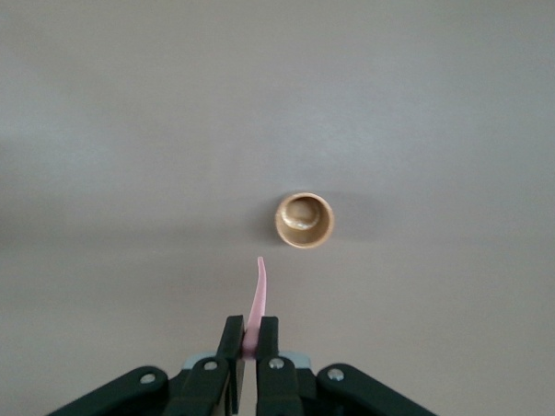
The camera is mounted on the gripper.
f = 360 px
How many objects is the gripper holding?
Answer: The gripper is holding one object.
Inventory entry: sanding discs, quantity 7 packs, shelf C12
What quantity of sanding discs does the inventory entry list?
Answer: The entry lists 7 packs of sanding discs.
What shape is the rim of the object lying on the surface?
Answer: Round, like a circle.
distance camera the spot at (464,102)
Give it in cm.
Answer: 59.3 cm
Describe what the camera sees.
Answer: A black gripper at the bottom of the view holds a thin pink object with a tapered tip. Just beyond the tip, a small round brown or gold-coloured cup-like object sits on a plain grey surface. Nothing else is on the surface.
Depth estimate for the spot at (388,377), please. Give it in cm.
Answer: 65.0 cm
